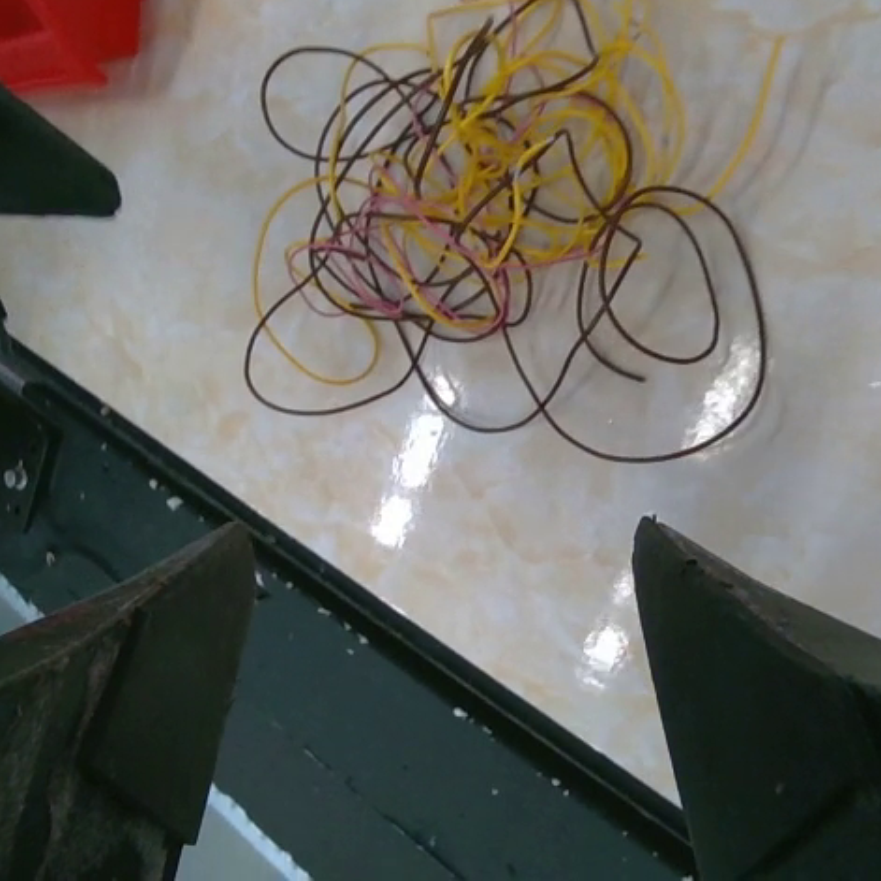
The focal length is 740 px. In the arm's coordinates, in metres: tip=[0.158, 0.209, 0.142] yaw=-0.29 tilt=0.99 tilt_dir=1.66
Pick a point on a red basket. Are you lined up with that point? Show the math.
Red basket: pixel (38, 34)
Where the gripper would land if lowered vertically: (627, 502)
Gap right in the image ~ -0.273 m
Gap up in the image ~ 0.217 m
Image right, in the arm's axes = (cos(yaw), sin(yaw)) = (cos(-0.29), sin(-0.29)) = (0.958, -0.286)
Image up, in the arm's axes = (-sin(yaw), cos(yaw)) = (0.286, 0.958)
Move = gap right * image right + gap up * image up = -0.273 * (0.958, -0.286) + 0.217 * (0.286, 0.958) = (-0.199, 0.286) m
New position = tip + move = (0.158, 0.209) + (-0.199, 0.286) = (-0.041, 0.495) m
Distance to move = sqrt((-0.199)**2 + 0.286**2) = 0.348 m
Lined up (within 0.02 m)? 0.348 >= 0.02, so no
